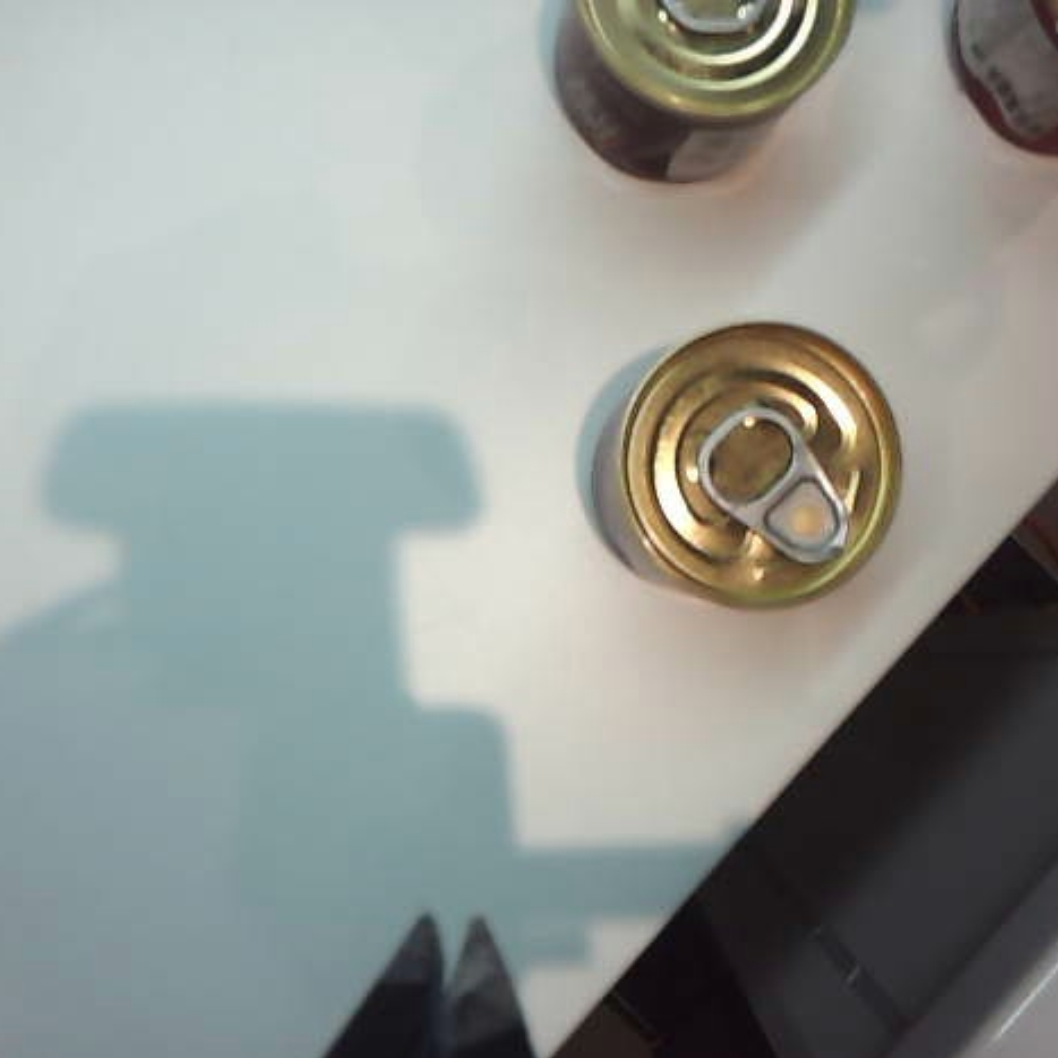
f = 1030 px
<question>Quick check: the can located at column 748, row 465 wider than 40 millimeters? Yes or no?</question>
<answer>Yes.</answer>
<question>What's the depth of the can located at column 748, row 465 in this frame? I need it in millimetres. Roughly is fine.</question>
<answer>194</answer>
